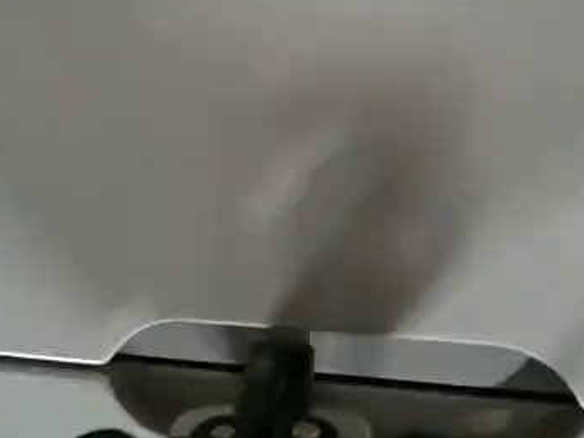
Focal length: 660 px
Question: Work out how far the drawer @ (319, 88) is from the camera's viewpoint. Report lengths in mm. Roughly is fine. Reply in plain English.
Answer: 147 mm.

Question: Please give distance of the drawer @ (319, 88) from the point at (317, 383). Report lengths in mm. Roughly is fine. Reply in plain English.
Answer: About 69 mm, straight-line.

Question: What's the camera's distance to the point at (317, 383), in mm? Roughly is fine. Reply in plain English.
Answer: That's 158 mm.

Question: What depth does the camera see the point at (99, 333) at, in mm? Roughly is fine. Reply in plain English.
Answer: About 163 mm from the camera.

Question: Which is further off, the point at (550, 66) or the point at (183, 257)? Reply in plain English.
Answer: The point at (183, 257) is the more distant one.

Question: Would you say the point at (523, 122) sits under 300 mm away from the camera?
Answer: yes

